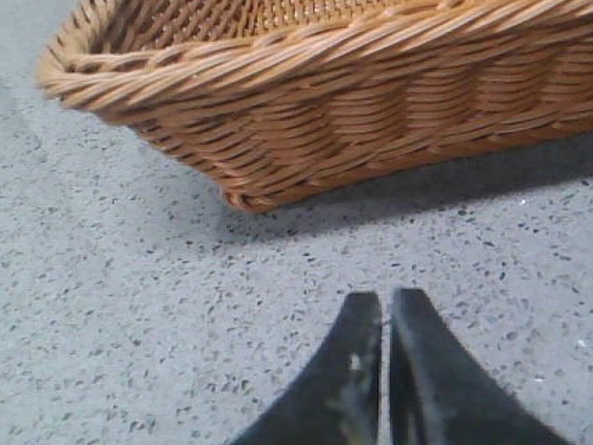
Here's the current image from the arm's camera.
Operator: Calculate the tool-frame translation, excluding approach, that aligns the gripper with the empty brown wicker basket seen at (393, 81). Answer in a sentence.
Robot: Aligning the claw with the empty brown wicker basket seen at (393, 81) in the gripper frame takes 5 millimeters right and 32 millimeters up.
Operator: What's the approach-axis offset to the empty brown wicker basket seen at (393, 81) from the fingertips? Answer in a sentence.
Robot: Moving straight along its axis, the tool tip reaches the level of the empty brown wicker basket seen at (393, 81) after 84 millimeters.
